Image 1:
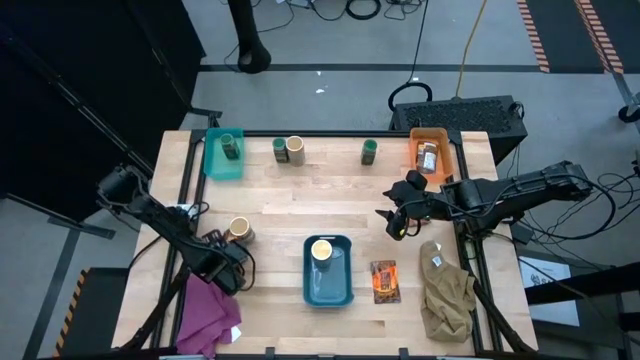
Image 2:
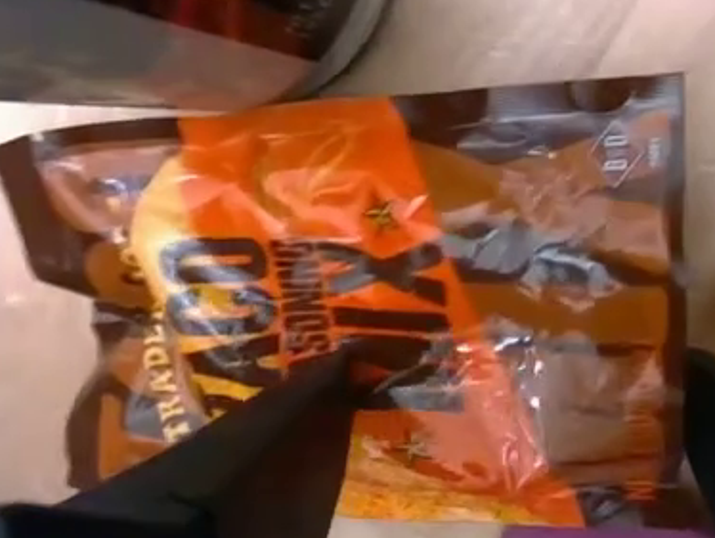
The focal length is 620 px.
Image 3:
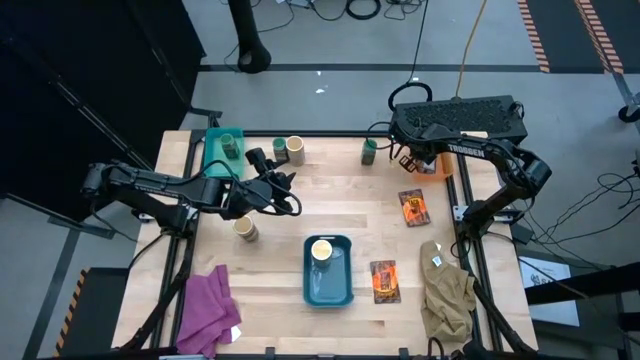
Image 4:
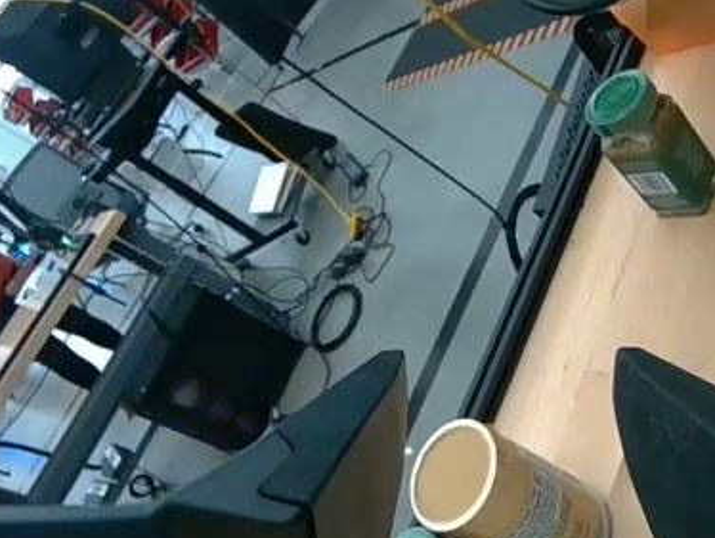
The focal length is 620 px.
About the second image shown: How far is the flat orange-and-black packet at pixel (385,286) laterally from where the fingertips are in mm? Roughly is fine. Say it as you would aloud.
twenty millimetres to the left
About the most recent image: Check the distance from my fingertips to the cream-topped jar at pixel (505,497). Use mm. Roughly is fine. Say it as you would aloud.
two hundred eleven millimetres
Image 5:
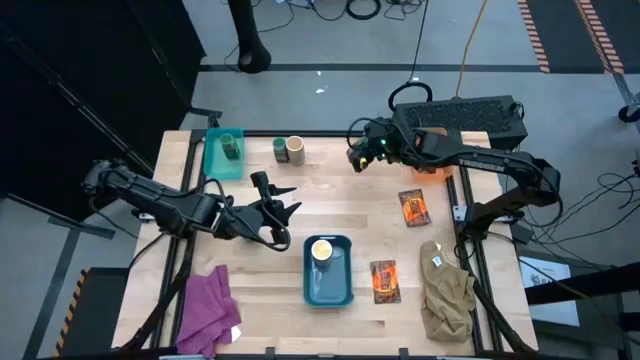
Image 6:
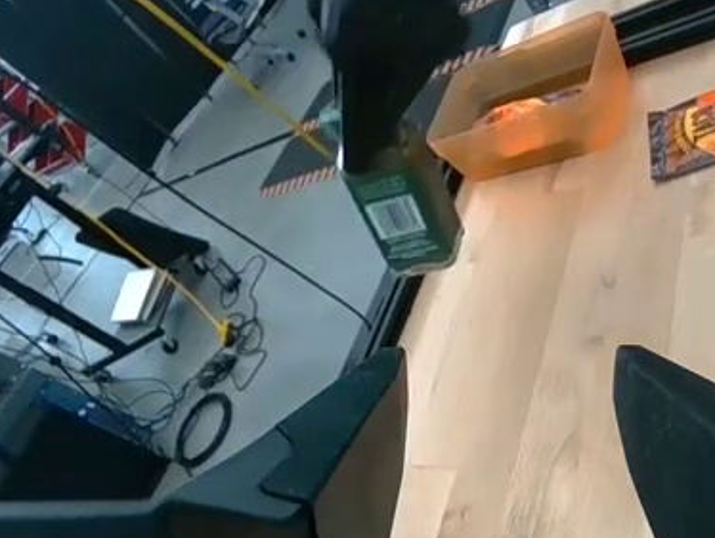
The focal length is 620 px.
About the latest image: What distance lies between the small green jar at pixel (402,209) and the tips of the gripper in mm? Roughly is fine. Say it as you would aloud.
two hundred forty millimetres
